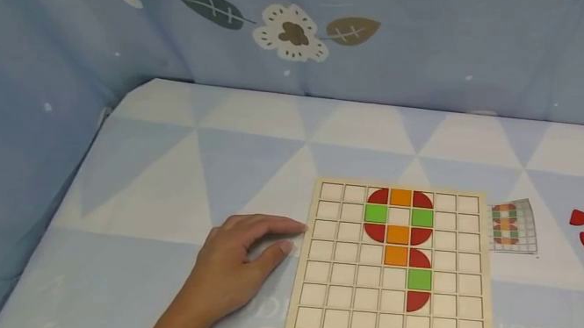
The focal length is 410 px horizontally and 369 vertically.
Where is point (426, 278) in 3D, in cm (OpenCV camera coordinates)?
(15.0, 14.4, 44.4)

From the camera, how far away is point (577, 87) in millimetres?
511

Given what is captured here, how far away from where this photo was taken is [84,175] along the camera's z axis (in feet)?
1.94

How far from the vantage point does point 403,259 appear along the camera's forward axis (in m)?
0.46

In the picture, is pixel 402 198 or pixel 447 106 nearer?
pixel 402 198

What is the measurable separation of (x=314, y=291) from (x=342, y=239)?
0.08 m

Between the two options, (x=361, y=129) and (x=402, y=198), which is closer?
(x=402, y=198)

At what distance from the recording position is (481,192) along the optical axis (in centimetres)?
50.5

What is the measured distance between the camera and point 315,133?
59.5 centimetres

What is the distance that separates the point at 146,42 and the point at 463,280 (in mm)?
538

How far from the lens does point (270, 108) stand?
615 mm

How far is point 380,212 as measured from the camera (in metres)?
0.50

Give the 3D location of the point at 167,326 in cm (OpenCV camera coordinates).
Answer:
(-11.2, 16.5, 39.9)

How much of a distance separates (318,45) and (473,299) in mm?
394

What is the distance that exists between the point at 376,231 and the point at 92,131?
0.41 metres

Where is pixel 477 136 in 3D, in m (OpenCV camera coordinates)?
(0.263, -0.047, 0.566)

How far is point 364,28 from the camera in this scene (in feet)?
1.67

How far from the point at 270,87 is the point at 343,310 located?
14.51 inches

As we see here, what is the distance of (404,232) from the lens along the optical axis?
18.96 inches

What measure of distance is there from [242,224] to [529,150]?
40.7cm
